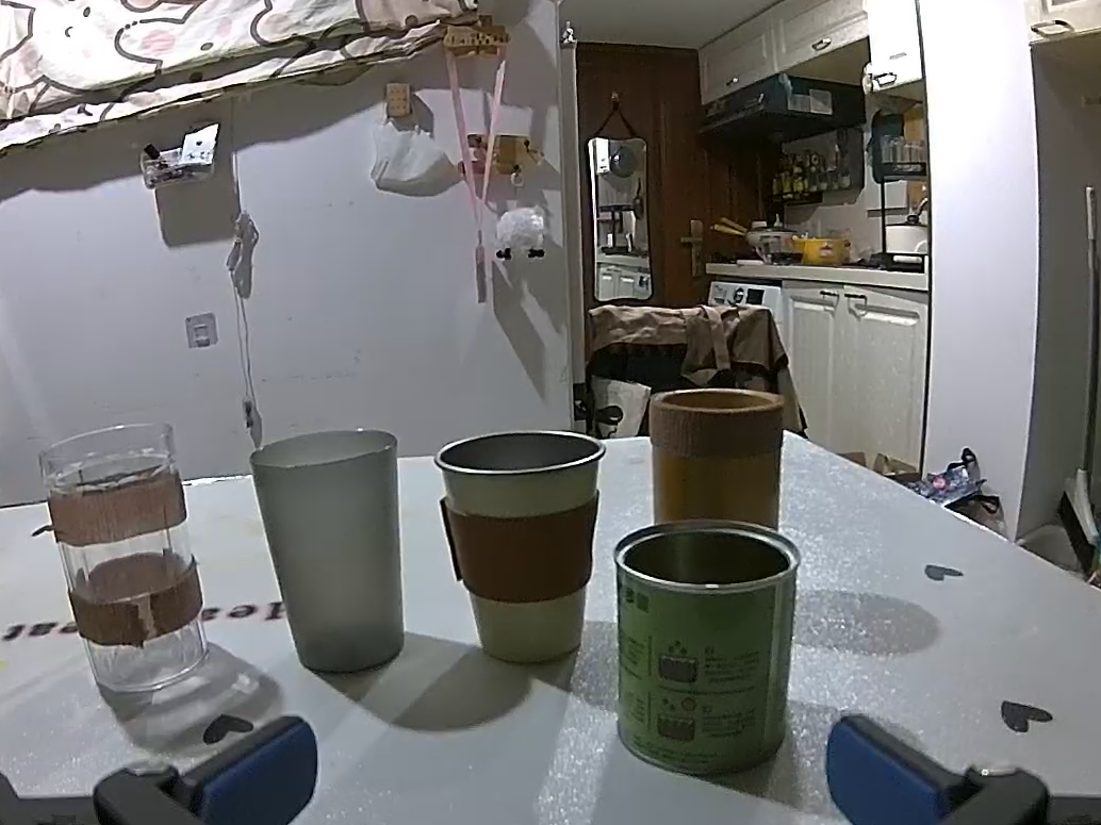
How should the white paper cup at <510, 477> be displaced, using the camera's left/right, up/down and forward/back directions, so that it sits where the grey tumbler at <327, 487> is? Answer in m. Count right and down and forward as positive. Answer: -0.086, 0.004, -0.003
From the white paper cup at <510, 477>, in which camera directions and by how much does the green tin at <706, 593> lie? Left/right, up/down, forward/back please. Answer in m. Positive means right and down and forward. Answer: 0.076, 0.046, -0.079
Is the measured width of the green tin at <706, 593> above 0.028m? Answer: Yes.
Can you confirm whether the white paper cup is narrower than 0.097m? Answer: Yes.
